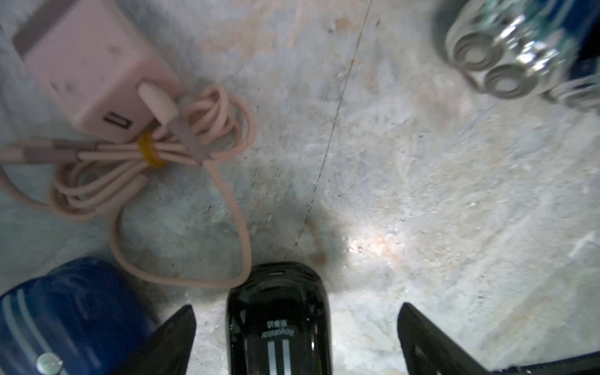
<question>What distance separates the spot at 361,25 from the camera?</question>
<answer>That's 11.6 centimetres.</answer>
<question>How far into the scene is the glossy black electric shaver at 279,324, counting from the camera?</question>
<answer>Depth: 10.4 centimetres.</answer>
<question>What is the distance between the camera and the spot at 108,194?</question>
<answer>10.3 centimetres.</answer>
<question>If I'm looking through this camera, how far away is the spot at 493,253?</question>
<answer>13.9 centimetres.</answer>
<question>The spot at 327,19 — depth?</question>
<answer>Approximately 11.4 centimetres.</answer>
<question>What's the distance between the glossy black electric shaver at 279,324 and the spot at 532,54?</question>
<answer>approx 16.7 centimetres</answer>
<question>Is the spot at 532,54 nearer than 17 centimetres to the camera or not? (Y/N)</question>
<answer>Y</answer>
